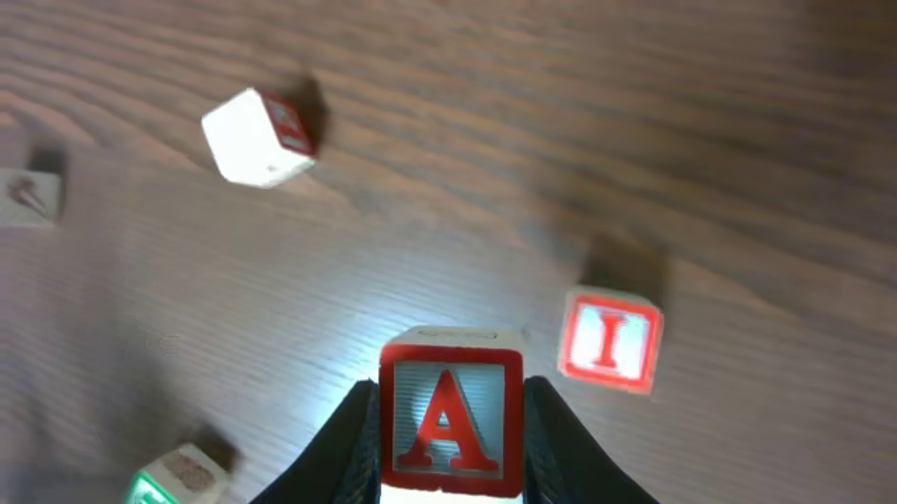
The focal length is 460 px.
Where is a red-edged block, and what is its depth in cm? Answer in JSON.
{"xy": [611, 321], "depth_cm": 15.7}
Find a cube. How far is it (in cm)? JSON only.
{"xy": [182, 480], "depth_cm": 21.8}
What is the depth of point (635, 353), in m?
0.155
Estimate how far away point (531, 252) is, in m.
0.193
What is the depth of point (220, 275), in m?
0.231
